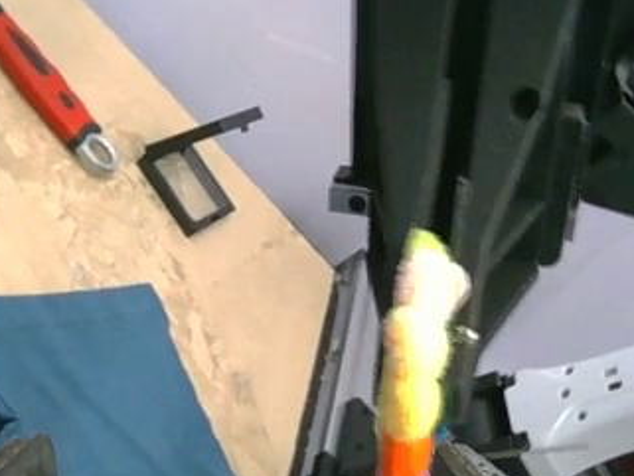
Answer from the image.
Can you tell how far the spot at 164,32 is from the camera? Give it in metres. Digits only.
0.763
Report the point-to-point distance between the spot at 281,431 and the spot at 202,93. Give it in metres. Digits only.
0.333
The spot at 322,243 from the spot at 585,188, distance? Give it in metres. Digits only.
0.513
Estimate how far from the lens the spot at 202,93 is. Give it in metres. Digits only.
0.790
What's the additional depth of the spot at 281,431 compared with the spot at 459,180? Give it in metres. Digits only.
0.388
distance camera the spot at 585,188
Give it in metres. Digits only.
0.351
